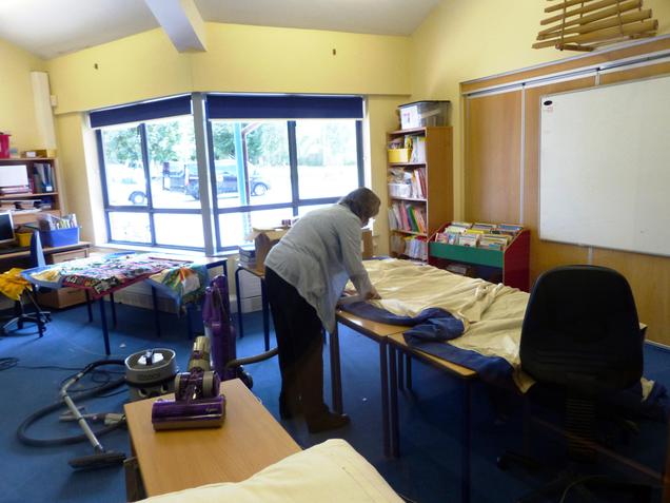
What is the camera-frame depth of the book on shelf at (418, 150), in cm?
503.1
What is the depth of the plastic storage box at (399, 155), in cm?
527.3
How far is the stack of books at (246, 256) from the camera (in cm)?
418.8
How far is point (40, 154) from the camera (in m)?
5.551
